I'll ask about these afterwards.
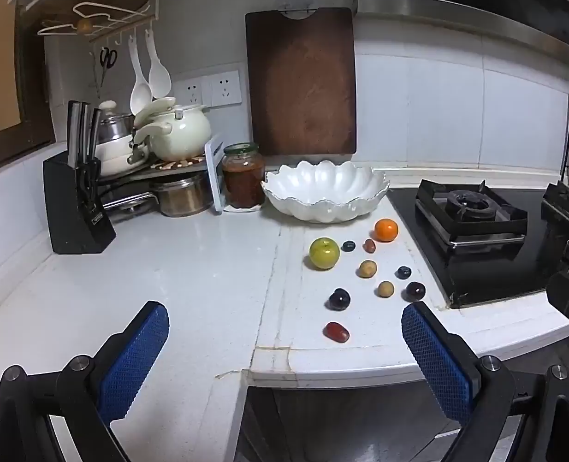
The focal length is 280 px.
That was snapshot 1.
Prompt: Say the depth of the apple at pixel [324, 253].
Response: 0.424 metres.

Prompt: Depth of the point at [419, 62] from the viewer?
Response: 0.594 metres.

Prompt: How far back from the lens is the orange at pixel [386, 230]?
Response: 0.487 metres.

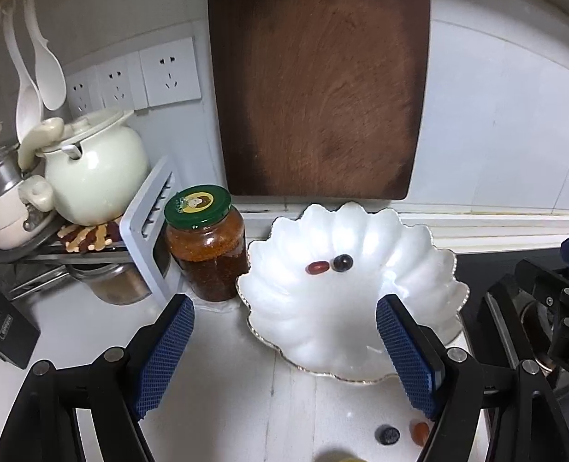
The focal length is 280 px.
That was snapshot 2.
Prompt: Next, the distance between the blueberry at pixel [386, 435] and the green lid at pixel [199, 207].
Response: 0.329 metres.

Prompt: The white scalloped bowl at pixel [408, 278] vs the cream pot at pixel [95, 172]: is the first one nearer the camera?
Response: No.

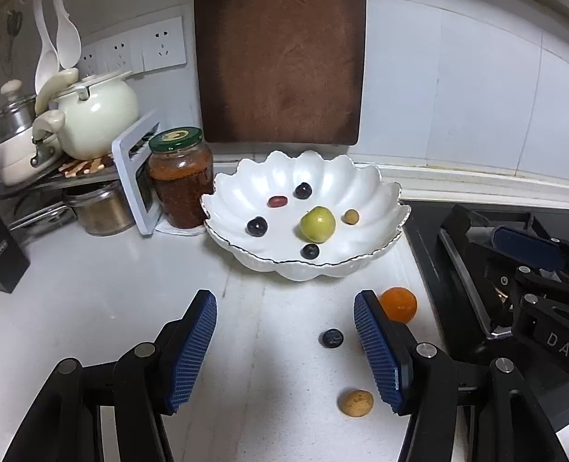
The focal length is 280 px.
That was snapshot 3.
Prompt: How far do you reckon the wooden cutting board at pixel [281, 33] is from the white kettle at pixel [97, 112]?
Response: 0.305 metres.

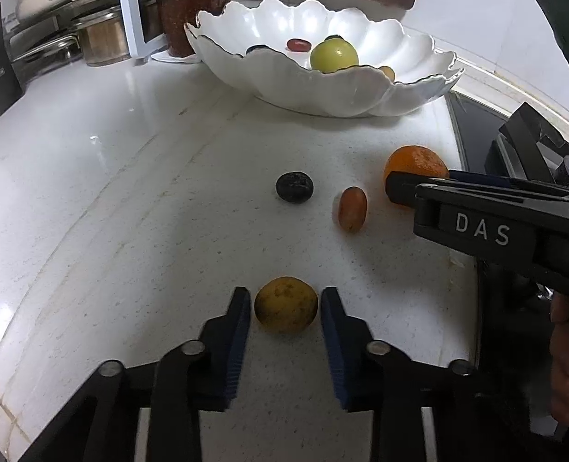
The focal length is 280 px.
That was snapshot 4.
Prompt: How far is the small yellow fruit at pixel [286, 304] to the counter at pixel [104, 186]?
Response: 0.160 metres.

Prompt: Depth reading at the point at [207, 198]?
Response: 0.174 metres.

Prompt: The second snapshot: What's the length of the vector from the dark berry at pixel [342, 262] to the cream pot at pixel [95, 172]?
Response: 0.350 metres.

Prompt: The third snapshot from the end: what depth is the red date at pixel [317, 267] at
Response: 0.404 metres.

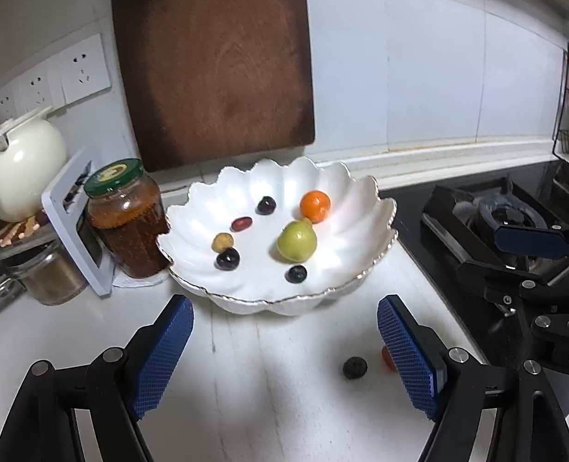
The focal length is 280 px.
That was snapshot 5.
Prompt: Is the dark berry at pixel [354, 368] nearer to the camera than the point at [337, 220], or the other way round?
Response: The dark berry at pixel [354, 368].

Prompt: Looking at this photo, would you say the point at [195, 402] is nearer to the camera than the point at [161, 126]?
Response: Yes.

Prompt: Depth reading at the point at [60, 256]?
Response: 0.291 metres.

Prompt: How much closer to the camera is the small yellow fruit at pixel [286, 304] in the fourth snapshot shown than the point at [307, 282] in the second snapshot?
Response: 0.287 metres.

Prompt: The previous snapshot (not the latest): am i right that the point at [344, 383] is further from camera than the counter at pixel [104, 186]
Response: No.

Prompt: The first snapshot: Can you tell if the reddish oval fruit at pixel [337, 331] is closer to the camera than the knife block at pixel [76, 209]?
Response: Yes.

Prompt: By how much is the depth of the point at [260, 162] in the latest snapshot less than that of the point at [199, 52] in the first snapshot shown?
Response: 0.183 metres.

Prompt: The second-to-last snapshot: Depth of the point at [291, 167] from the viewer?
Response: 0.196 metres.

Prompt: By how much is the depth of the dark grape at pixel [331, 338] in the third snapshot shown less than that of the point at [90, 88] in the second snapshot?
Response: 0.056 metres.

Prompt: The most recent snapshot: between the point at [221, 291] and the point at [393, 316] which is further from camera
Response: The point at [221, 291].

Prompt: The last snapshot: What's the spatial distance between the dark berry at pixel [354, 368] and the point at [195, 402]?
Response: 0.150 metres.

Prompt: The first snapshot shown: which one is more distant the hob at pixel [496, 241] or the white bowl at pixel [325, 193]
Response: The white bowl.

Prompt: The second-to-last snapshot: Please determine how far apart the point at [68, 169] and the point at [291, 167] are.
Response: 0.189 metres.

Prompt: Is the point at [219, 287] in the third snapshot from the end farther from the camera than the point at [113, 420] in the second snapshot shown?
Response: Yes.

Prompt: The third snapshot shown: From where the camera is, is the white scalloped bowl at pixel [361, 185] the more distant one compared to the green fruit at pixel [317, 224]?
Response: Yes.

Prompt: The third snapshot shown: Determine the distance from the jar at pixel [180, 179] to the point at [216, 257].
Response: 0.121 metres.

